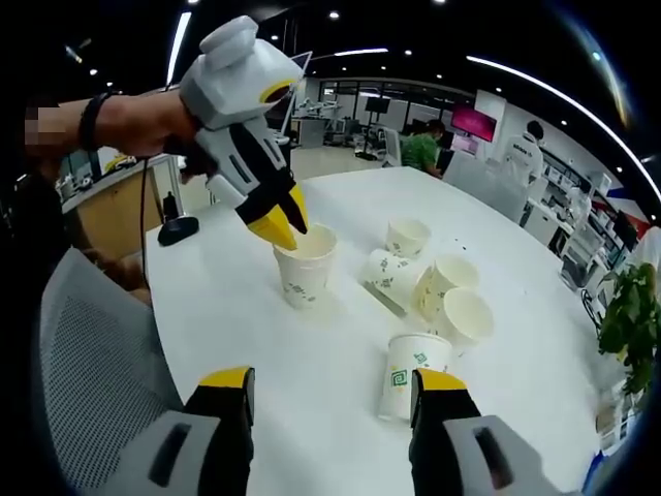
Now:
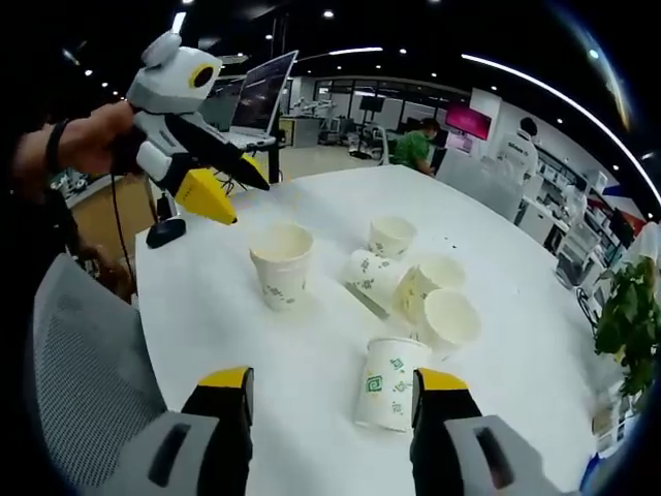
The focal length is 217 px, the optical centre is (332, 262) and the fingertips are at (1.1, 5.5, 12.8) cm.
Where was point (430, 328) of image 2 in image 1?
[449, 324]
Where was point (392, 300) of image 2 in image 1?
[411, 298]
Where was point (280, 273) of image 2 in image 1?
[303, 271]
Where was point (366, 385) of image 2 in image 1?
[391, 380]
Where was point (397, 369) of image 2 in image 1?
[421, 363]
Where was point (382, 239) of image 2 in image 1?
[399, 239]
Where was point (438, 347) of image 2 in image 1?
[456, 343]
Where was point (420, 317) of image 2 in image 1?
[437, 315]
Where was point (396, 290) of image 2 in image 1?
[414, 289]
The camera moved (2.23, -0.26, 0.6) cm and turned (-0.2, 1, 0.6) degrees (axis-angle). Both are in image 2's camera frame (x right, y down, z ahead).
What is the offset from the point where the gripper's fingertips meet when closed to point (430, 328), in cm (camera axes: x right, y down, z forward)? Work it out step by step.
Match in image 1: (449, 324)
Lens distortion: too large to triangulate
Depth by eye ≈ 18.6 cm
Right of the camera ≈ 9.4 cm
Down from the camera ≈ 6.3 cm
Offset = (right, down, depth) - fingertips = (9.4, 6.3, 18.6) - (1.1, 5.5, 12.8) = (8.3, 0.8, 5.8) cm
Is that point where the fingertips would close? no
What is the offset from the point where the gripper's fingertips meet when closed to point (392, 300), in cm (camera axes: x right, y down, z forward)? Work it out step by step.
Match in image 1: (411, 298)
Lens distortion: too large to triangulate
Depth by eye ≈ 26.1 cm
Right of the camera ≈ 7.6 cm
Down from the camera ≈ 4.7 cm
Offset = (right, down, depth) - fingertips = (7.6, 4.7, 26.1) - (1.1, 5.5, 12.8) = (6.5, -0.8, 13.3) cm
Is that point where the fingertips would close? no
